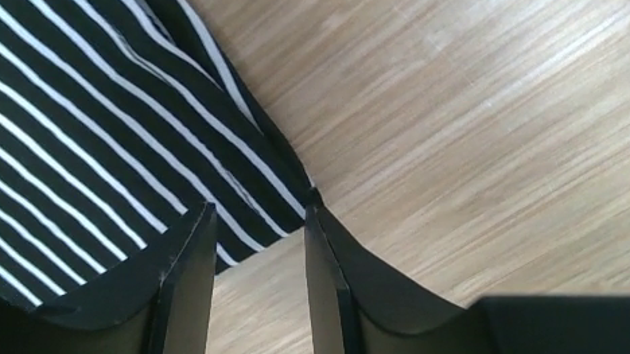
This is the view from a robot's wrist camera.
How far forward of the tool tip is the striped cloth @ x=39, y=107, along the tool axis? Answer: 0.029 m along the approach axis.
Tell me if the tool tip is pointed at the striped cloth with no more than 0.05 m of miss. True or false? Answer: false
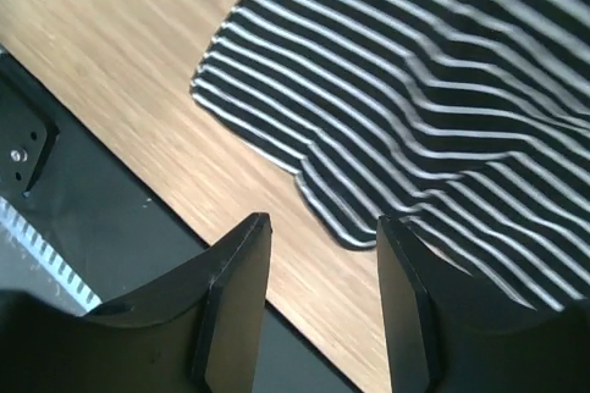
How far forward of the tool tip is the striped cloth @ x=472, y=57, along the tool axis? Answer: 0.065 m along the approach axis.
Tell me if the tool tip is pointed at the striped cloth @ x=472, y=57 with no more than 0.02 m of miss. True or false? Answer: false
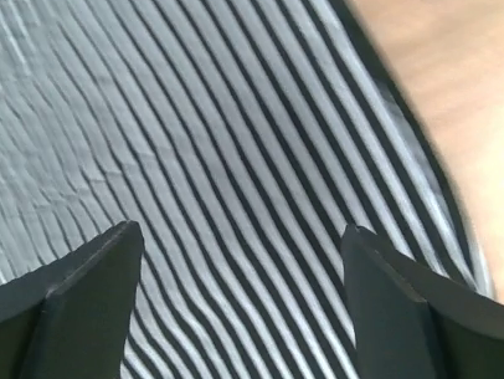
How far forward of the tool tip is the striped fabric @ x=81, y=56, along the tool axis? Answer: 0.125 m along the approach axis.
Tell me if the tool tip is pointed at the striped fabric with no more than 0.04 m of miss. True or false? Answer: false
